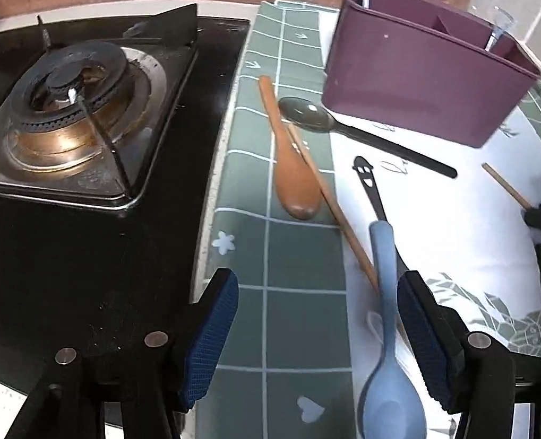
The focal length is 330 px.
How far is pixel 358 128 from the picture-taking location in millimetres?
271

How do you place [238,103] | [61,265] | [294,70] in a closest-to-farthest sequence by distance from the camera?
[61,265] < [238,103] < [294,70]

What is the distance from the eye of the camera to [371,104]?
263mm

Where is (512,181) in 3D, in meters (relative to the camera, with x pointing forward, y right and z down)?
(0.262, 0.242, -0.034)

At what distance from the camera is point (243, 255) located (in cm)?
19.5

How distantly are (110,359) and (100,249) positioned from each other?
13.2 centimetres

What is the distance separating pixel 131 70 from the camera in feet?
0.90

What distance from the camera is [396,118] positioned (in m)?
0.27

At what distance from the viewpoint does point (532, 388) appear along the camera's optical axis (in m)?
0.05

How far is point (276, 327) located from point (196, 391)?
0.11 meters

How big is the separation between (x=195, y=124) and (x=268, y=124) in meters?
0.06

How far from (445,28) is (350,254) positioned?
0.23 m

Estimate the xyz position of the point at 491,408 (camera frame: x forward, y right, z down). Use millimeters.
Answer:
(46, 42, 40)

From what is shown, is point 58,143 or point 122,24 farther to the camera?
point 122,24

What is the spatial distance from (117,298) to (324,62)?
0.994 feet

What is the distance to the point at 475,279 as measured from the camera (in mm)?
202

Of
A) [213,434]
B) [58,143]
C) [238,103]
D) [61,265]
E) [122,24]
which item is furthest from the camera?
[122,24]

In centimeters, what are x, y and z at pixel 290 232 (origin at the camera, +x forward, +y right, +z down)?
(20.9, 1.3, 0.8)

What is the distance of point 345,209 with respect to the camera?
22.4cm

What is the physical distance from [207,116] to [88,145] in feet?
0.33

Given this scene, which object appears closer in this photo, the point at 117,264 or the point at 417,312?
the point at 417,312

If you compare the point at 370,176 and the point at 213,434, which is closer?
the point at 213,434

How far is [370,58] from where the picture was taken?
22.4 cm
